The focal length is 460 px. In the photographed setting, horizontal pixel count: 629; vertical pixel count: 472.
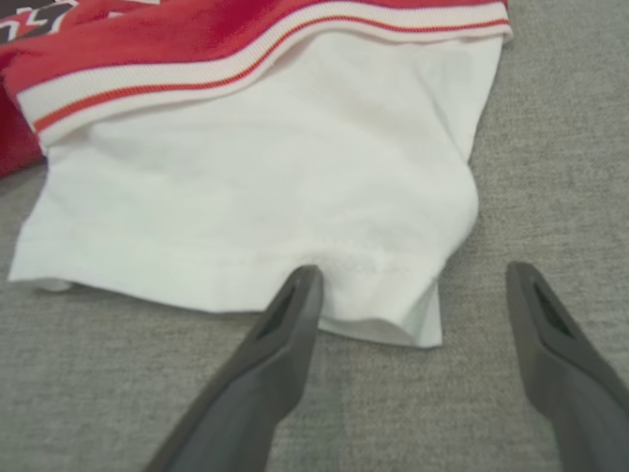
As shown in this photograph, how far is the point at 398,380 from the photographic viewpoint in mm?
99

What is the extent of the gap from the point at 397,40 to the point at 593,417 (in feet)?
0.412

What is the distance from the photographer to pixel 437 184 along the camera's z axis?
0.115 meters

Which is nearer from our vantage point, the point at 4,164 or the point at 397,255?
the point at 397,255

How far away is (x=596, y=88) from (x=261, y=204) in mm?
109

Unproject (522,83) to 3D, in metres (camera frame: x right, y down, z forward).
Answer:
(0.068, -0.050, 0.142)

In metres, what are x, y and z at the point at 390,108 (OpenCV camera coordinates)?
(0.022, -0.037, 0.131)

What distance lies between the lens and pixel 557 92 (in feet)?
0.445

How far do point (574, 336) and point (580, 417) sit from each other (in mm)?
16

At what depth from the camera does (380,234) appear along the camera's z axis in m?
0.110

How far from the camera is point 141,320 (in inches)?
4.97

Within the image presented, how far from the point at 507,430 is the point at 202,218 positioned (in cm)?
9.1

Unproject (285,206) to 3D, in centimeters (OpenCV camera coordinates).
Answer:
(-0.7, -0.8, 12.4)

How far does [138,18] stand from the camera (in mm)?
157

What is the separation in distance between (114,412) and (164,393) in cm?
1.2

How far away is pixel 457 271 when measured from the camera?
11.0 centimetres

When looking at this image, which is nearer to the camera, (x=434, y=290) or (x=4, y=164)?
(x=434, y=290)

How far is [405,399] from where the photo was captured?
0.317 ft

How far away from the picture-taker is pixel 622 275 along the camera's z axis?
0.319 ft

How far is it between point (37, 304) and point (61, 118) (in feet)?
0.175
